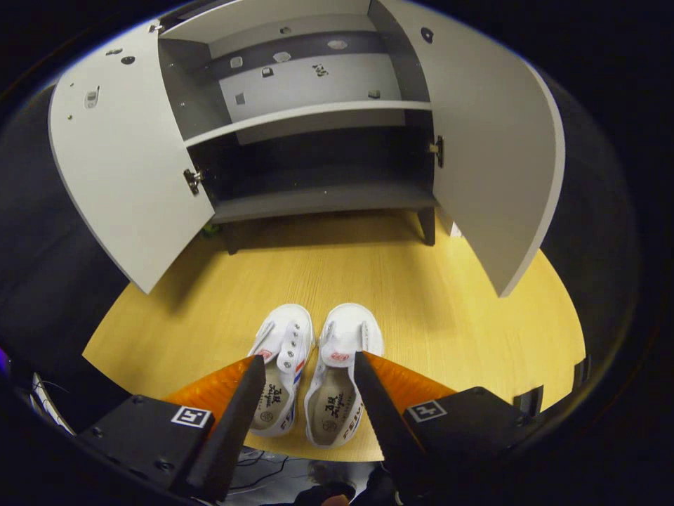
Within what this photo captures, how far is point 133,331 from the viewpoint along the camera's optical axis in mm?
324

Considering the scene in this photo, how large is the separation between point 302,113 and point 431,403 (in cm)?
40.7

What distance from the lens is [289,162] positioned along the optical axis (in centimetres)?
64.3

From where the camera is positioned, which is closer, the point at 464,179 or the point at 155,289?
the point at 464,179

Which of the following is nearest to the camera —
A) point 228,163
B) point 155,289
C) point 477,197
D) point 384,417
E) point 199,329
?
point 384,417

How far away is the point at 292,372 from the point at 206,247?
49.7 centimetres

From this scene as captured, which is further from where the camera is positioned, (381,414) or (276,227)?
(276,227)

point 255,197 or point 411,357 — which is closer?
point 411,357

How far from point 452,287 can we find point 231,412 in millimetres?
408

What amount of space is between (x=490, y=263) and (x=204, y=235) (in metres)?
0.695

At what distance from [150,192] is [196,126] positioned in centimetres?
23.5

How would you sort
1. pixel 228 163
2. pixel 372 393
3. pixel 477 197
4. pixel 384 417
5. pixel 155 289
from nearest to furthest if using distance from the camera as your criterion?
pixel 384 417 < pixel 372 393 < pixel 477 197 < pixel 155 289 < pixel 228 163

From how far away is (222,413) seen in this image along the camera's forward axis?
62 mm

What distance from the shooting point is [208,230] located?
566mm

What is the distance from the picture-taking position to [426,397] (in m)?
0.078

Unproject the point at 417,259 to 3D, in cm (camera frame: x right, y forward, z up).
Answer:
(16.8, 44.9, -1.5)

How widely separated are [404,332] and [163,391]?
16.79 inches

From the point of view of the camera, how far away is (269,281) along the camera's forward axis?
0.436 meters

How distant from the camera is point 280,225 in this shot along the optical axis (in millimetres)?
602

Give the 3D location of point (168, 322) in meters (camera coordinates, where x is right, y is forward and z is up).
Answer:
(-0.348, 0.354, -0.166)

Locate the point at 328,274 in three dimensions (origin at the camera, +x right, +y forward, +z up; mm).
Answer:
(-15, 440, -48)

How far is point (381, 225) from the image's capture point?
55.7 cm

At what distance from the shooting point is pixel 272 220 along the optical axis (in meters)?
0.632
